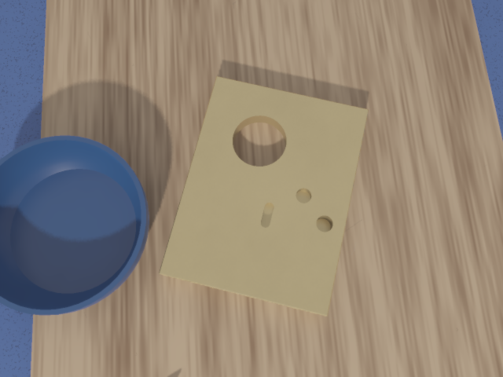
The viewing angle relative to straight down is 15°.
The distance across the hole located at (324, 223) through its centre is 0.4 inches.
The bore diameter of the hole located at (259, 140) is 1.3 inches.
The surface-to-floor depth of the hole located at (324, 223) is 0.4 inches.
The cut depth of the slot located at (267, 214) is 0.2 inches.
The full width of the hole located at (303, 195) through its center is 0.4 inches.
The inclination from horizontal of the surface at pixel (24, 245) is 0°.
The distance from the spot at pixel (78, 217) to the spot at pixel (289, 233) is 4.9 inches.
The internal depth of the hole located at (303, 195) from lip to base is 0.2 inches.
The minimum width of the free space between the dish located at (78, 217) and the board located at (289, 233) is 0.5 inches.
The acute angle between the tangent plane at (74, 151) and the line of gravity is 18°.
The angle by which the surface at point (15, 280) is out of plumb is 34°.
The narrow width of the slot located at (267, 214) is 0.2 inches.
